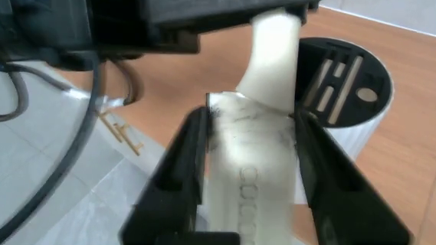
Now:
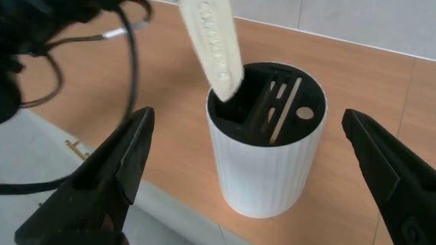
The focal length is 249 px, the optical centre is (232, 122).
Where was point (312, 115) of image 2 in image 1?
[375, 98]
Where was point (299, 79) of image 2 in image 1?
[359, 57]
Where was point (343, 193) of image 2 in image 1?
[386, 186]
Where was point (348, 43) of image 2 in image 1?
[395, 27]
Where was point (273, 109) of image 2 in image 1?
[331, 88]
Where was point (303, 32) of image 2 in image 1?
[345, 13]
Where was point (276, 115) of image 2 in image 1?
[334, 94]
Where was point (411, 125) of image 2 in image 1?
out of view
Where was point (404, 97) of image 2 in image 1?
out of view
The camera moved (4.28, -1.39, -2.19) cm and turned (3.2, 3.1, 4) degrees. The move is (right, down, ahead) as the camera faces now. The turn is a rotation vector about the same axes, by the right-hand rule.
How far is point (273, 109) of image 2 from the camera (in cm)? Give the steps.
Same point in image 1: (331, 88)
Lens distortion: small
Corrected for the turn = (331, 88) rotated by (-3.2, -3.1, -4) degrees = (313, 96)
Parallax in x = 313 - 273 = 40 px
Pixels from centre = 313 - 232 = 81 px
Depth = (focal length * move right - pixels from centre * move ahead) / parallax = (249 * 4.28 - 81 * (-2.19)) / 40 = (1065.72 - (-177.39)) / 40 = 1243.11 / 40 = 31.1 cm
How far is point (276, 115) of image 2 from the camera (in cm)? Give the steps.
Same point in image 1: (334, 94)
Lens distortion: small
Corrected for the turn = (334, 94) rotated by (-3.2, -3.1, -4) degrees = (316, 102)
Parallax in x = 316 - 276 = 40 px
Pixels from centre = 316 - 232 = 84 px
Depth = (focal length * move right - pixels from centre * move ahead) / parallax = (249 * 4.28 - 84 * (-2.19)) / 40 = (1065.72 - (-183.96)) / 40 = 1249.68 / 40 = 31.2 cm
